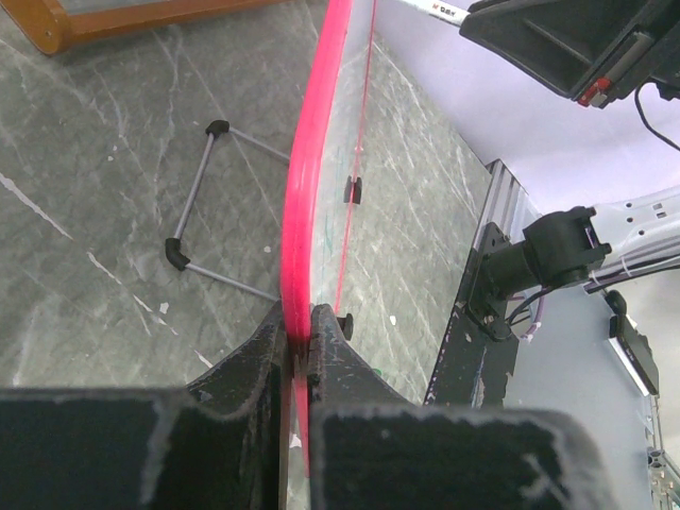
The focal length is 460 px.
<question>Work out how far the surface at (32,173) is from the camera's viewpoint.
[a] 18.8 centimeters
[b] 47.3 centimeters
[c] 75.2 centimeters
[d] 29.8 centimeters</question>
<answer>[d]</answer>
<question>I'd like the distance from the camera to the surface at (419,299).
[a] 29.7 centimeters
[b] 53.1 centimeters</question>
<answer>[b]</answer>
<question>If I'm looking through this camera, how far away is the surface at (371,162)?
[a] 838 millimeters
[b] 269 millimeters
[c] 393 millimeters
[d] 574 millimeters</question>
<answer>[d]</answer>
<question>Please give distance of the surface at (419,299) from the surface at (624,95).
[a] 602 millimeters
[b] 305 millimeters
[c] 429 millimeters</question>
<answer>[b]</answer>
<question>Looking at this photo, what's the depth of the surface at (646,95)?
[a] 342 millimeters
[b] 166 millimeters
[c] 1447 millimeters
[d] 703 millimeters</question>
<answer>[d]</answer>
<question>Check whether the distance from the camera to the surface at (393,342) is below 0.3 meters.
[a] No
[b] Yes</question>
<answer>[a]</answer>
